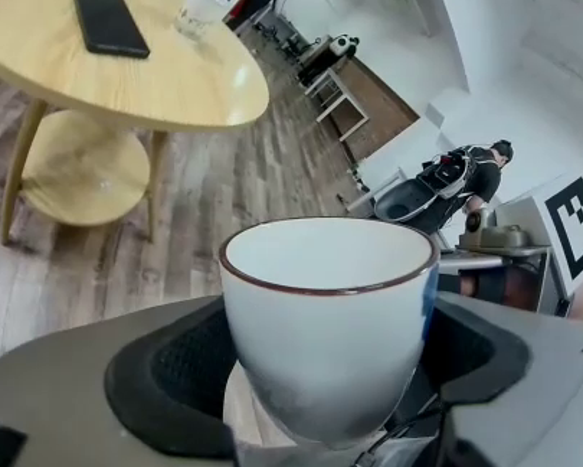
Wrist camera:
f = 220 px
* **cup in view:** Yes.
